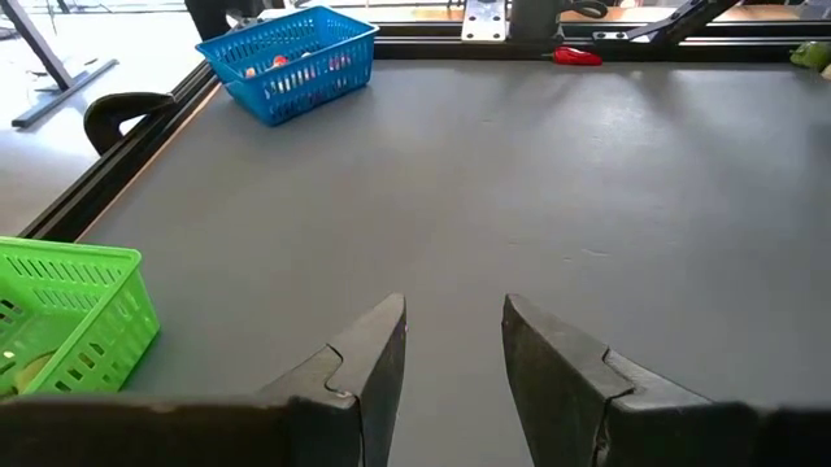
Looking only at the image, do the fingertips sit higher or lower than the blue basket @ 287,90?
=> Lower.
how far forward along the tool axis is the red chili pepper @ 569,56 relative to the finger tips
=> 40.7 cm.
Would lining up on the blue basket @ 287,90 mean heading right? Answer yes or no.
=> No.
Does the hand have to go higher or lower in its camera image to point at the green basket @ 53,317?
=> Down.
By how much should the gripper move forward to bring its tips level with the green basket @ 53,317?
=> 13.2 cm.
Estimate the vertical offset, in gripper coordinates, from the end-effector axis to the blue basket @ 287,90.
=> Up by 5.2 cm.
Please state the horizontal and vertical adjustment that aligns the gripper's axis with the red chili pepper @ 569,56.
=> Right by 15.4 cm; up by 8.6 cm.
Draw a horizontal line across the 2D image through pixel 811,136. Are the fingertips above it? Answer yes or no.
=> No.
